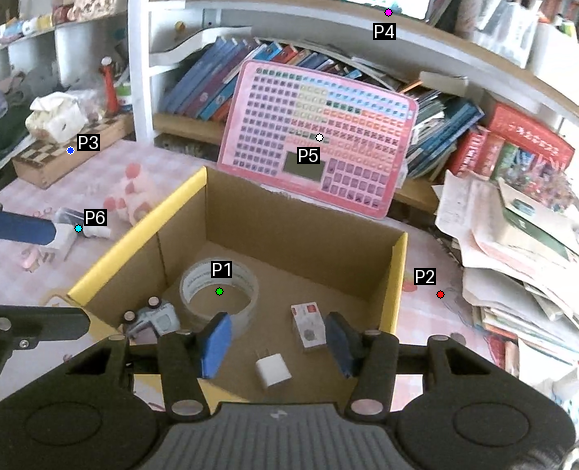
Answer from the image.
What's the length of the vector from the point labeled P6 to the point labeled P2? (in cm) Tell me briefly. Looks like 53.4 centimeters.
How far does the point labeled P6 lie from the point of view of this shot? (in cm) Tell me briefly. It's roughly 36.4 centimeters from the lens.
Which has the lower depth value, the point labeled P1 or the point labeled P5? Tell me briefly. Should be the point labeled P1.
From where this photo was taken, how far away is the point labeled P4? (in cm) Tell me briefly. Looks like 34.1 centimeters.
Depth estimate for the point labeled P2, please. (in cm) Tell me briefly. It's about 40.3 centimeters away.
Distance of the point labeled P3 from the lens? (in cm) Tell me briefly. Roughly 48.1 centimeters.
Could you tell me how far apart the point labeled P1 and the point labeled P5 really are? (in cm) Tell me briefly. Roughly 30.1 centimeters in a straight line.
